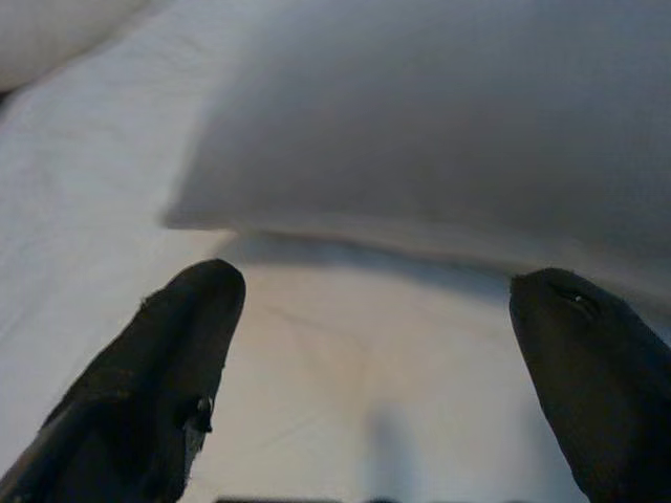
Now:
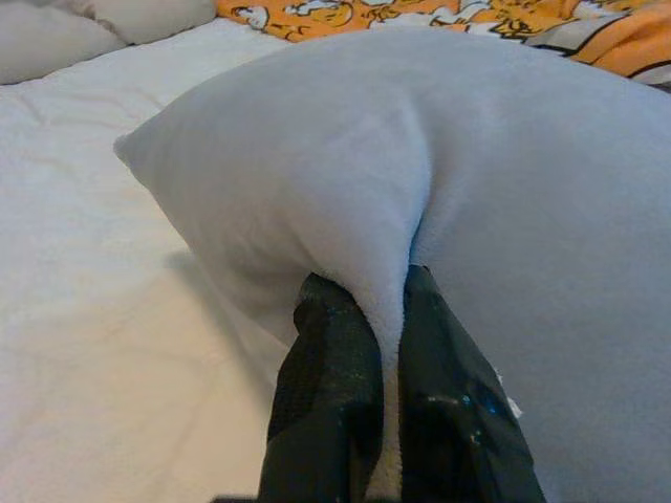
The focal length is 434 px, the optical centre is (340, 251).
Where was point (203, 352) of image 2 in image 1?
hidden
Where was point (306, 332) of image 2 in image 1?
on the gripper
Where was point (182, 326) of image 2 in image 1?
hidden
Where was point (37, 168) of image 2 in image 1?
[93, 132]
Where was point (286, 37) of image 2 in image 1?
out of view
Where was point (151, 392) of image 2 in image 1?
hidden
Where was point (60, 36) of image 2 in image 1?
out of view
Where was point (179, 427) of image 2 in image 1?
hidden
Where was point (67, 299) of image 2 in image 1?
[103, 255]
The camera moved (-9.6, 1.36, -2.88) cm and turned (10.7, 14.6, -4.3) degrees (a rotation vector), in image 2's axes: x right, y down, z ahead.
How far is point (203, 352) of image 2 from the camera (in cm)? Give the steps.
In image 1: hidden, so can't triangulate
Depth by eye: about 31.5 cm
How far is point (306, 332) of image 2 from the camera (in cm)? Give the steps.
In image 1: it moves with the camera, so can't triangulate
Depth by eye: about 7.1 cm
